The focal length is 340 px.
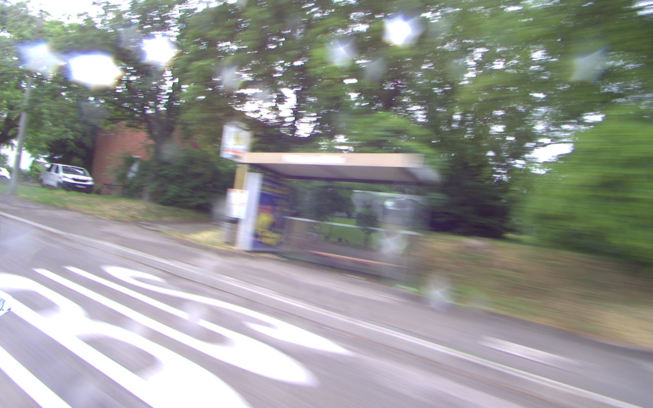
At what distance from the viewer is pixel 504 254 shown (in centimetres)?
834

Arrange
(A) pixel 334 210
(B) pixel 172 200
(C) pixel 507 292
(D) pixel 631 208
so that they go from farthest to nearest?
(B) pixel 172 200
(A) pixel 334 210
(C) pixel 507 292
(D) pixel 631 208

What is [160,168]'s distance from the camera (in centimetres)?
1729

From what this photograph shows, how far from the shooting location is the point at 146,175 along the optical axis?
18.5 metres

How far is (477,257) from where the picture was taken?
8.28 meters

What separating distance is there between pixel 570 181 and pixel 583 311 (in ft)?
8.21

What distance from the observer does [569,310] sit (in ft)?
20.5

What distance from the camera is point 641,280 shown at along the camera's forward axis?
6955mm

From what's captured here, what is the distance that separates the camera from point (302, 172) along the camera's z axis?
28.2 feet

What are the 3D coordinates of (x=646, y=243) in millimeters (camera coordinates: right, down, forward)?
(4902, 455, 5170)

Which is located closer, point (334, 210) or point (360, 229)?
point (360, 229)

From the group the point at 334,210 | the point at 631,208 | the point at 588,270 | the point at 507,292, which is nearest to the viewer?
the point at 631,208

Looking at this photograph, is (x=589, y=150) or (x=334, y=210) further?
(x=334, y=210)

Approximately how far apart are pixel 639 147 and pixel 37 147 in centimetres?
3037

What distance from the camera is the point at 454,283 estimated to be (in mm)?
7495

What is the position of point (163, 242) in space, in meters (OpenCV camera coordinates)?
(-4.60, 0.79, 9.40)

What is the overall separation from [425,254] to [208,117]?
7819 millimetres

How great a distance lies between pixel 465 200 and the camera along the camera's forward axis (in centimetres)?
1664

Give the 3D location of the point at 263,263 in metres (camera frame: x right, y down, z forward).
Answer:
(-1.55, 1.16, 8.03)

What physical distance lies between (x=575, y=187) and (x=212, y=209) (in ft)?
56.2

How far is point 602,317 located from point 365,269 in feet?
15.3

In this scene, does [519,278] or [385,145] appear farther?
[385,145]

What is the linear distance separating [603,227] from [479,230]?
11.8 metres
